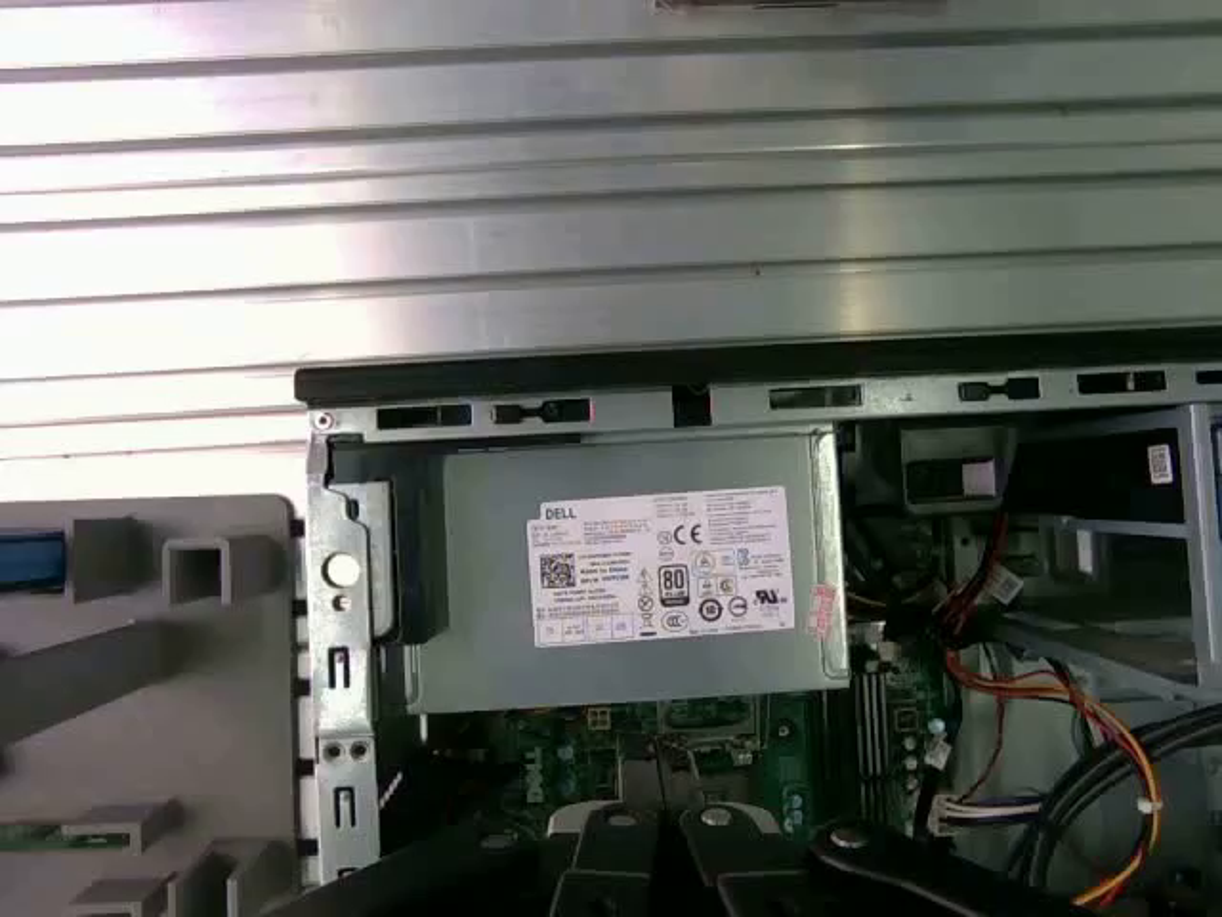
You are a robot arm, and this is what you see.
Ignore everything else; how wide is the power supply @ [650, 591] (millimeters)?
75 mm

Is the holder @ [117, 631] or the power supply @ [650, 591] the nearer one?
The power supply

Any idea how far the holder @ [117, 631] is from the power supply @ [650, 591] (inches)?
10.5 in

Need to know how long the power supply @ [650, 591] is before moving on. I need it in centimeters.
11.5 cm

